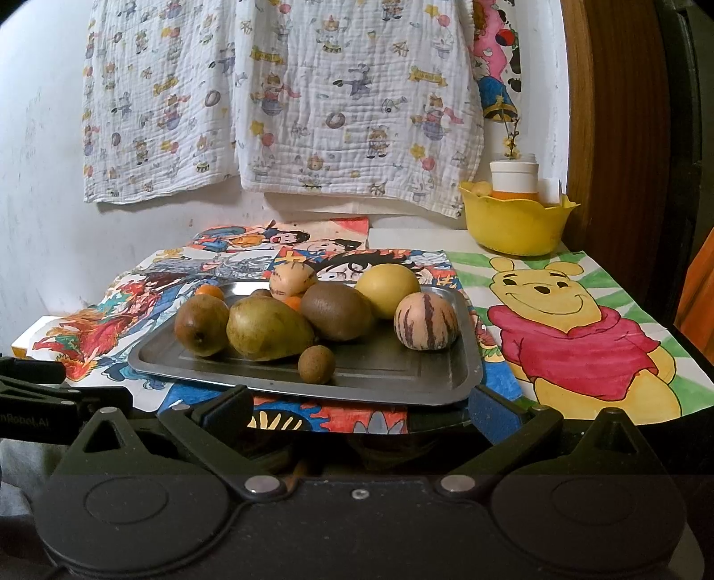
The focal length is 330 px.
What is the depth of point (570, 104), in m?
0.438
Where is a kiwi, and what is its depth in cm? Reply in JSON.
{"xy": [337, 311], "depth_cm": 27.4}
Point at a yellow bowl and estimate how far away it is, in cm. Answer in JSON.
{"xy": [513, 223], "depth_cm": 44.9}
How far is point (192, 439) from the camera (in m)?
0.063
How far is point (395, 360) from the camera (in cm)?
26.6
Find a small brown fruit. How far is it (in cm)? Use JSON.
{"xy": [316, 365], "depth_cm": 23.0}
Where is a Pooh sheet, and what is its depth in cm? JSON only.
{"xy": [580, 339], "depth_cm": 28.6}
